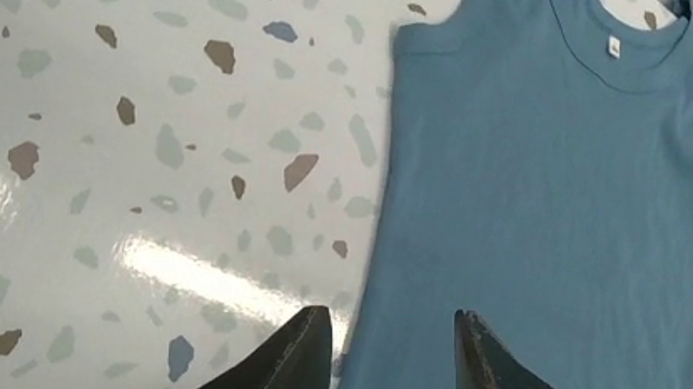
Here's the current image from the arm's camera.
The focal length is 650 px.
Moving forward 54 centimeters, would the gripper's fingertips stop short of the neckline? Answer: No
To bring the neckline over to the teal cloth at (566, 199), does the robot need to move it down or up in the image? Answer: Down
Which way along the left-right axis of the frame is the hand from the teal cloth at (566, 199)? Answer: Left
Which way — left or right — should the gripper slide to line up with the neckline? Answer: Right
